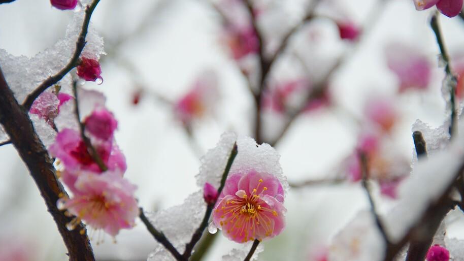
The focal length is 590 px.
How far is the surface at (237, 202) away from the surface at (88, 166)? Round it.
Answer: 6cm.
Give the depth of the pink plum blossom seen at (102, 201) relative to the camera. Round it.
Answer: 19cm.
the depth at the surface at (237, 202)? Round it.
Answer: 22cm.
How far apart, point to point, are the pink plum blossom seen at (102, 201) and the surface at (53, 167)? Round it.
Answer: 2cm.
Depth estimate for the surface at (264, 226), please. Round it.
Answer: 22cm.
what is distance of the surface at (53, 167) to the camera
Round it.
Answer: 19cm.
